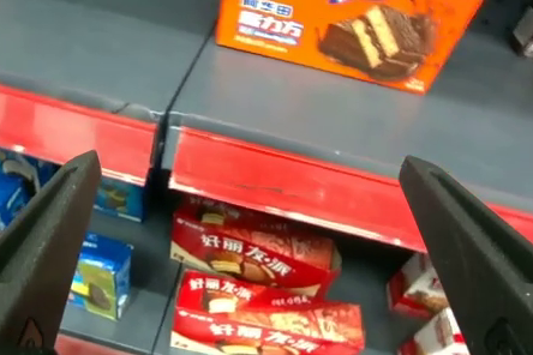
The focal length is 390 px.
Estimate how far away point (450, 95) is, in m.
0.286
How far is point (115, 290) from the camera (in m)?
0.456
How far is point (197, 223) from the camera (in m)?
0.517
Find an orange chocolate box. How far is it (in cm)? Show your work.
Pixel: (239, 242)
Edges: (173, 226), (339, 268)
Span in pixels = √((339 - 173)² + (268 - 226)²) = 171 px
Real span ≈ 22.3 cm
Distance from the camera = focal length × real span / span in pixels = 390 × 22.3 / 171 = 50.9 cm
